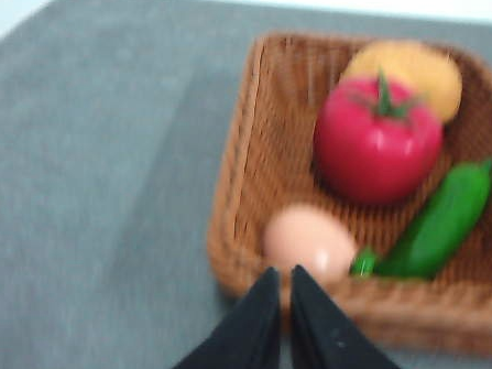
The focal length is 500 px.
1. How far away is the tomato from the hand's fingertips? Round it.
17 cm
2. Side offset from my fingertips to the green pepper near (451, 210)? Round it.
9 cm to the right
3. How far should the hand move laterally to line up with the egg? Round it.
1 cm to the right
4. What's the approach-axis offset to the egg from the fingertips? Round it.
11 cm
